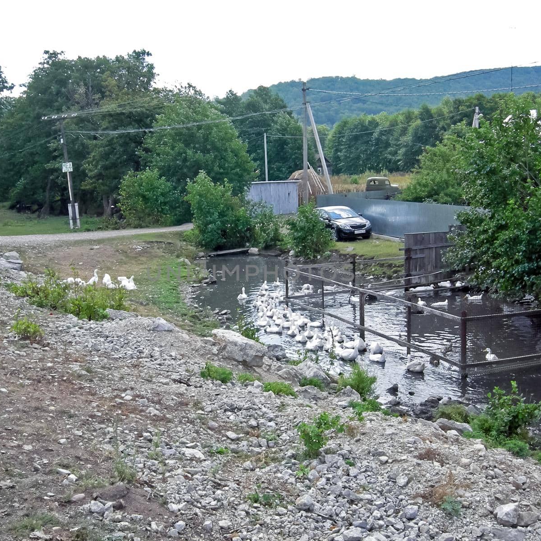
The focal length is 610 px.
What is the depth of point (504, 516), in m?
5.480
